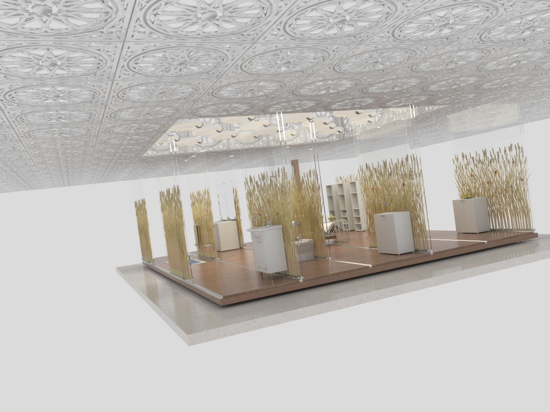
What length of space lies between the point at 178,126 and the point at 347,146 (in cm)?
634

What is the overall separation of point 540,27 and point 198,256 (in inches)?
371

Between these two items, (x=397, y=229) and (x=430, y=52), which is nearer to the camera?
(x=430, y=52)

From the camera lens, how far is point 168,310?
693 cm

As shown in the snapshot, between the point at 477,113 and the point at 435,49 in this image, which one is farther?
the point at 477,113

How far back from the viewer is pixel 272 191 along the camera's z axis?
7.59 metres

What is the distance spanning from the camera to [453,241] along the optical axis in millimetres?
9184

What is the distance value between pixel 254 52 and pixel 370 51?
1411 millimetres

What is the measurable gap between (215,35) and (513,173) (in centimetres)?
723

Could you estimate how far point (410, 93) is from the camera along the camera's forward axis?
843 cm

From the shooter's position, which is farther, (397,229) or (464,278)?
(397,229)

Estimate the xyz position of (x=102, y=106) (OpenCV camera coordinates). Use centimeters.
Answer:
(-233, -135, 643)

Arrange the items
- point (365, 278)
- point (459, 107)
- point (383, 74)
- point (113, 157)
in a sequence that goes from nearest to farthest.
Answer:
point (383, 74)
point (365, 278)
point (459, 107)
point (113, 157)

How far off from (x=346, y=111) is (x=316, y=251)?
139 inches

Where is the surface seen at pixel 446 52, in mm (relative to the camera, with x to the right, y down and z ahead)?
(2150, -1927, 5985)

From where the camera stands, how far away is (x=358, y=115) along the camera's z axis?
11.6 meters

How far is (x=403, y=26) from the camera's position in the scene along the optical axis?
15.6 ft

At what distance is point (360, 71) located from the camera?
250 inches

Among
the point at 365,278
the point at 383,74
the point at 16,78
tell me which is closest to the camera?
the point at 16,78

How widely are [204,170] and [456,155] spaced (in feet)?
18.8

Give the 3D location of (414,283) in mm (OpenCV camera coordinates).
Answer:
(1978, 1097, 6735)

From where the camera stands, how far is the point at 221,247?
1315cm

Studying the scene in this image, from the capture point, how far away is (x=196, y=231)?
479 inches
